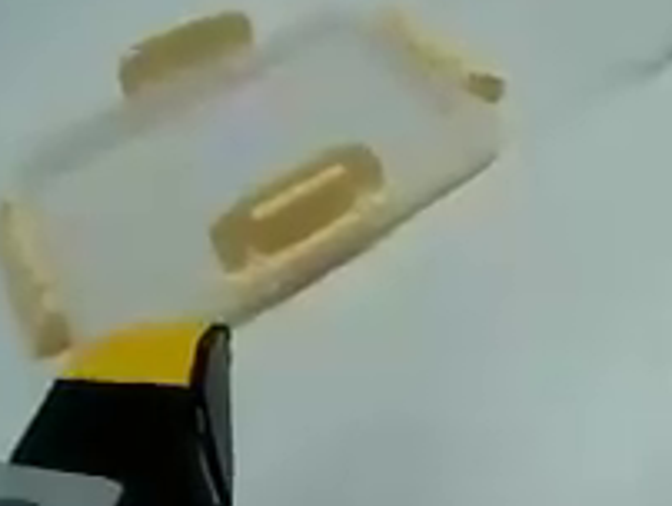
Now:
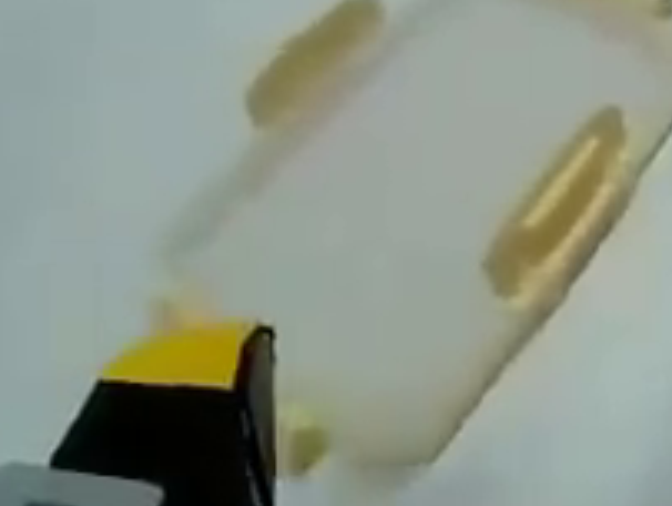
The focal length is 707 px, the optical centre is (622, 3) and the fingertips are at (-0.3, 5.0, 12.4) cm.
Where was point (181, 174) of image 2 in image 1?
[63, 116]
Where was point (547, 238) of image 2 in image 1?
[277, 235]
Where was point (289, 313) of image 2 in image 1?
[89, 240]
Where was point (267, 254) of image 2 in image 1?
[99, 193]
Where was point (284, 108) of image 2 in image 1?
[148, 84]
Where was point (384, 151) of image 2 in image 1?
[211, 142]
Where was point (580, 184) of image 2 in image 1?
[317, 201]
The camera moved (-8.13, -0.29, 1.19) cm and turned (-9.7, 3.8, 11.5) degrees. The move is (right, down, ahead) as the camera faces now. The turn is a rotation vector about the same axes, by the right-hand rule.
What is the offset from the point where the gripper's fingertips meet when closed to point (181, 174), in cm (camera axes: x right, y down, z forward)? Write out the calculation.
Same point in image 1: (63, 116)
Lens distortion: too large to triangulate
Estimated depth ~ 20.3 cm
Right of the camera ~ -15.1 cm
Down from the camera ~ 5.9 cm
Offset = (right, down, depth) - fingertips = (-15.1, 5.9, 20.3) - (-0.3, 5.0, 12.4) = (-14.8, 0.9, 7.9) cm
Between the fingers? no
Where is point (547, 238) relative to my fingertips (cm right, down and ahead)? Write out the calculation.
Same point in image 1: (277, 235)
Lens distortion: too large to triangulate
Estimated depth ~ 17.0 cm
Right of the camera ~ -1.9 cm
Down from the camera ~ 5.9 cm
Offset = (right, down, depth) - fingertips = (-1.9, 5.9, 17.0) - (-0.3, 5.0, 12.4) = (-1.6, 0.9, 4.6) cm
Between the fingers? no
